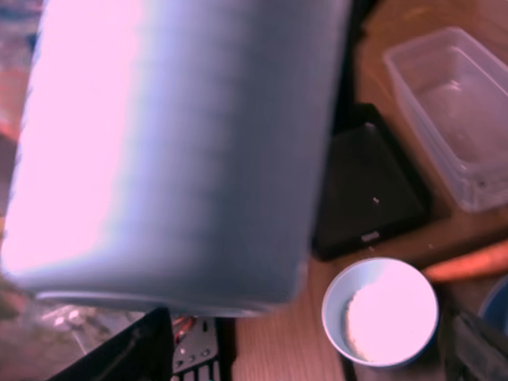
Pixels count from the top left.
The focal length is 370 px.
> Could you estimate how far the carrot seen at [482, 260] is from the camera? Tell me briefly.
Estimated at 16in.
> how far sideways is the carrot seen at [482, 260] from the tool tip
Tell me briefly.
Close to 8in right.
